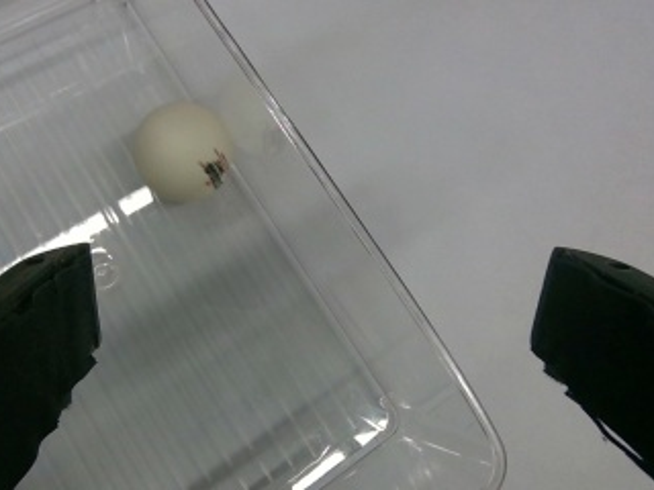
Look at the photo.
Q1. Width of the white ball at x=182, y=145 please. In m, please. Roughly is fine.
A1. approx. 0.04 m

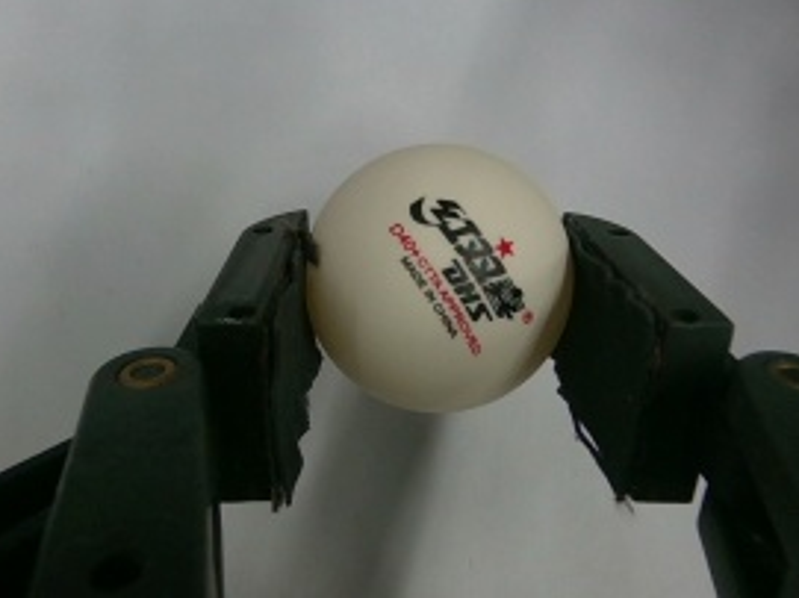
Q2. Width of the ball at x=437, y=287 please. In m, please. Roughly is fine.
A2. approx. 0.03 m

